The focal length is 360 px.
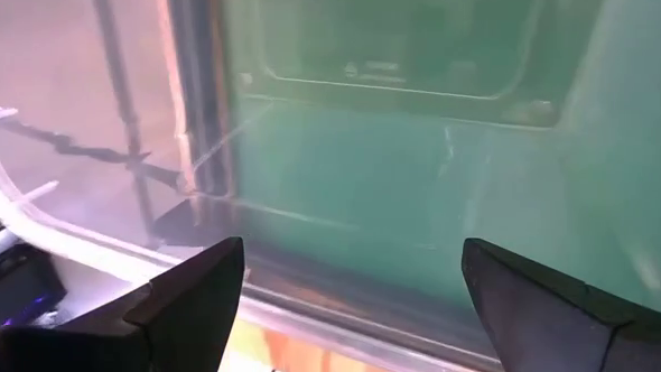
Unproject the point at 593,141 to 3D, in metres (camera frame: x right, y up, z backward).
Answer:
(0.135, 0.023, -0.189)

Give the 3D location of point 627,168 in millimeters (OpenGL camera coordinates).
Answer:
(154, 9, -189)

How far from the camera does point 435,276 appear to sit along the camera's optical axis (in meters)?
0.263

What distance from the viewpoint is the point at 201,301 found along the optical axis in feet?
0.246

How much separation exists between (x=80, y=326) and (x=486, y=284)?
0.291 feet

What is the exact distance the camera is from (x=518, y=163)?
0.679 ft

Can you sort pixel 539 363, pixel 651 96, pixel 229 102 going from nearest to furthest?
pixel 539 363, pixel 651 96, pixel 229 102

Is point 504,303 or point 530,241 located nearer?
point 504,303

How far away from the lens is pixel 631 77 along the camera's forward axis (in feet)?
0.562

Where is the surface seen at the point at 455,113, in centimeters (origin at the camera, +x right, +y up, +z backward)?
(7.0, 4.1, -20.6)

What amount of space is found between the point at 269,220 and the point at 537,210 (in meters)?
0.190

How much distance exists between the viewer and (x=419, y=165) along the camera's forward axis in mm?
228

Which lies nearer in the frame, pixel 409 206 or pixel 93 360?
pixel 93 360

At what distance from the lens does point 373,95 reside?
0.714 feet

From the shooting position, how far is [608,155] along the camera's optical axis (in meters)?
0.189

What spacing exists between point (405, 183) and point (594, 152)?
4.02 inches

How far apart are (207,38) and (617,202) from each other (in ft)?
0.857

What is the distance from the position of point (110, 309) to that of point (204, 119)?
22.6 cm

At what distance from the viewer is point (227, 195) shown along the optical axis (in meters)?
0.300

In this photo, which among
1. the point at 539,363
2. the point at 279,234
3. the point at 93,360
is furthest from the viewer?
the point at 279,234

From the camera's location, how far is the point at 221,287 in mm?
86

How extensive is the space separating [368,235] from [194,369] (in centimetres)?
20.2

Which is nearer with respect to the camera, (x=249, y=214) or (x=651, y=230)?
(x=651, y=230)
